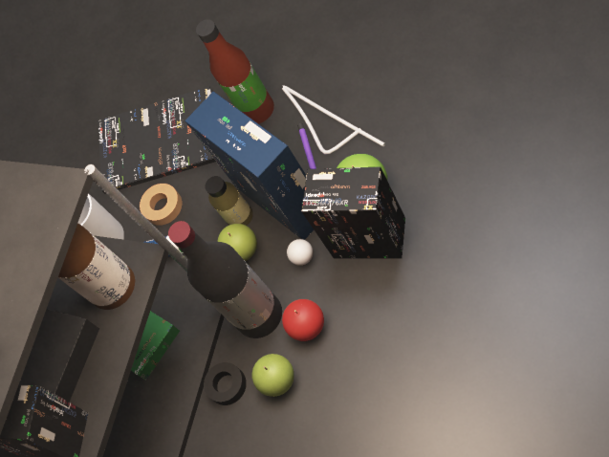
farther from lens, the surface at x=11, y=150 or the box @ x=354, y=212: surface at x=11, y=150
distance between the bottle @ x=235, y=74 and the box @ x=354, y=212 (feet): 1.1
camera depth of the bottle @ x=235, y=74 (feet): 5.2
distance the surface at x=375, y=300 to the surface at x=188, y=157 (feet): 1.4
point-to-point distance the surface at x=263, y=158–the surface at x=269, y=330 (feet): 0.9
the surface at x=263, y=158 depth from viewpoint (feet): 4.6
